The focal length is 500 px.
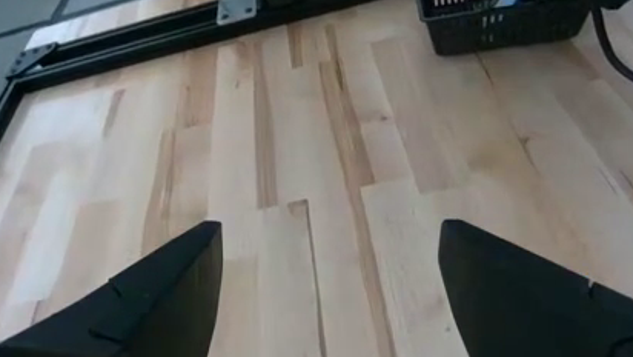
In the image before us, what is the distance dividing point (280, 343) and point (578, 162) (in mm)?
253

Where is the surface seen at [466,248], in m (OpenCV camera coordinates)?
(0.028, 0.013, 0.095)

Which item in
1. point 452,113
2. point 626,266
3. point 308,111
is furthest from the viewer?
point 308,111

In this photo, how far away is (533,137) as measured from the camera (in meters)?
0.402

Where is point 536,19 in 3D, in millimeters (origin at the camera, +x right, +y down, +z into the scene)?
(198, -143, 450)

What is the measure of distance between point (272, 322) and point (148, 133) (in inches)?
10.43

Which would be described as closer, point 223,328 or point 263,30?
point 223,328

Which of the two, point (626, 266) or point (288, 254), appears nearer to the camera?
point (626, 266)

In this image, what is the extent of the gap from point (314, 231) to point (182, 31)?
34.9 cm

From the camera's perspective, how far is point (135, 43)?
608 mm

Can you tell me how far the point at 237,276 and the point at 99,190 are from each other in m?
0.189

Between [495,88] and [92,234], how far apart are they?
381mm

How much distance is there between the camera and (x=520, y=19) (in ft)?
1.478

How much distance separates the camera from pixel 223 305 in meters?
0.362

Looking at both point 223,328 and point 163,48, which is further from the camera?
point 163,48

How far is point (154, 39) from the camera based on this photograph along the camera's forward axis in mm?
605

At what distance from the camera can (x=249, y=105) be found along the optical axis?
50.7 cm

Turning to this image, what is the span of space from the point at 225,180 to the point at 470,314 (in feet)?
1.204

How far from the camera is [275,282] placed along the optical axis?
366mm

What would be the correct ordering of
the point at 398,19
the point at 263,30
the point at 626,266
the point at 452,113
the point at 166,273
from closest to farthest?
the point at 166,273
the point at 626,266
the point at 452,113
the point at 398,19
the point at 263,30

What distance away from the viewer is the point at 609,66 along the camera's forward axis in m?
0.435

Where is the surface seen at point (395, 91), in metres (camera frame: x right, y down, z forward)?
(0.074, -0.083, 0.474)

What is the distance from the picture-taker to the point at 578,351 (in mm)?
67
